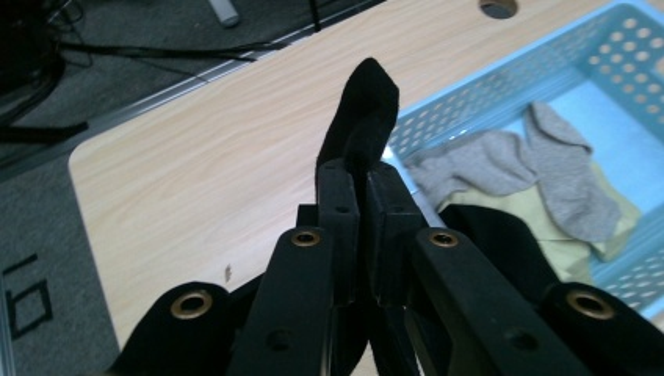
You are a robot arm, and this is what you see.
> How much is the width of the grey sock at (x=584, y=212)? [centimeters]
5.0
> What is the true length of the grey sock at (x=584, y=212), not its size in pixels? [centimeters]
14.5
